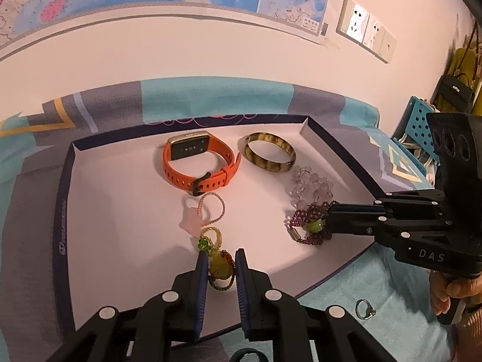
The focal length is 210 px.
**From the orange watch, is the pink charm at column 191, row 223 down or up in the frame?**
down

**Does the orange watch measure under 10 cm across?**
yes

